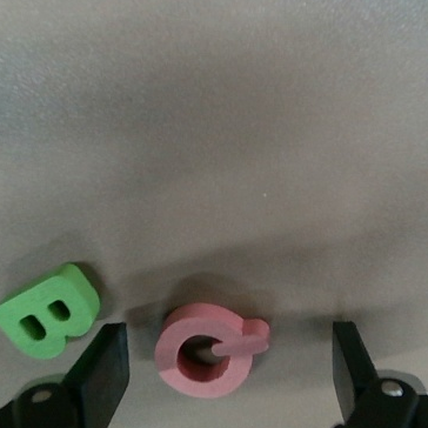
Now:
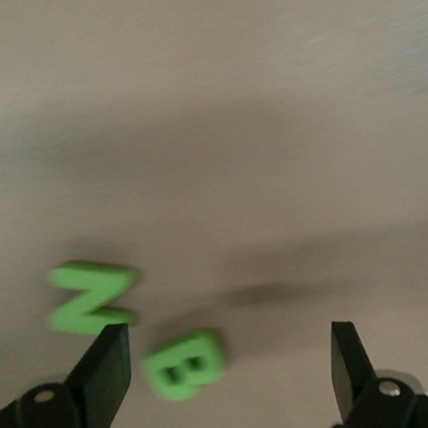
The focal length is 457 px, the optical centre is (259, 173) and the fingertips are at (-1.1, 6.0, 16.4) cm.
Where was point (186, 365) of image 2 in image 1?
[54, 313]
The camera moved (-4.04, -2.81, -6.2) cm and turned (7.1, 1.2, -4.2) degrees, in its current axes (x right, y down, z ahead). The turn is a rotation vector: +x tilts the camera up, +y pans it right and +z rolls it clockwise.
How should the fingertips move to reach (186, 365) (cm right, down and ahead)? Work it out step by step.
In image 1: (54, 313)
Lens distortion: small
Without the rotation = (54, 313) rotated by (-7.1, -1.2, 4.2) degrees = (20, 362)
Parallax in x = 20 - 186 = -166 px
Pixels from centre = 20 - 259 = -239 px
Depth = (focal length × move right - pixels from centre × move ahead) / parallax = (457 × (-4.04) - (-239) × (-6.2)) / (-166) = (-1846.28 - 1481.8) / (-166) = -3328.08 / (-166) = 20.0 cm
Right of the camera = (x - centre x) × depth / focal length = (186 - 259) × 20.0 / 457 = -3.2 cm
Down from the camera = (y - centre y) × depth / focal length = (365 - 173) × 20.0 / 457 = 8.4 cm
Offset = (right, down, depth) - fingertips = (-3.2, 8.4, 20.0) - (-1.1, 6.0, 16.4) = (-2.1, 2.4, 3.6) cm
If I closed now, would that point be between the fingertips? no
